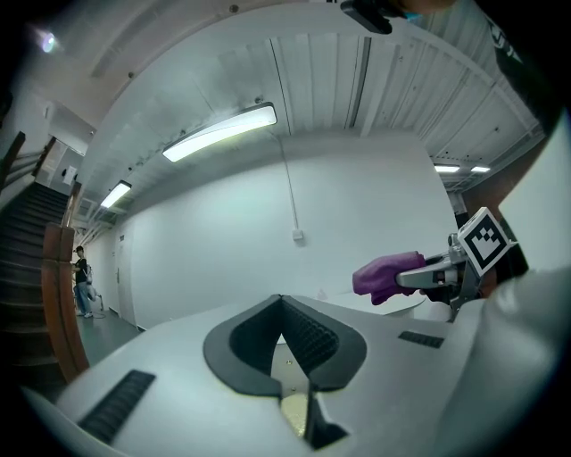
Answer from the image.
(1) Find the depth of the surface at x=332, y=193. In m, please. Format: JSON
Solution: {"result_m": 1.24}
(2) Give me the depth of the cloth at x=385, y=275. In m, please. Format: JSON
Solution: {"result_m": 0.21}
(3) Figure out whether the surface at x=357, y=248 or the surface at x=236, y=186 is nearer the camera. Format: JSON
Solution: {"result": "surface at x=357, y=248"}
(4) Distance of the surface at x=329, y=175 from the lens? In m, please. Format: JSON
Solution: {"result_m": 1.29}
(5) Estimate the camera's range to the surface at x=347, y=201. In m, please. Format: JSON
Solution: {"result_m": 1.20}
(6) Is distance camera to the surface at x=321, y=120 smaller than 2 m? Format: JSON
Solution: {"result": true}
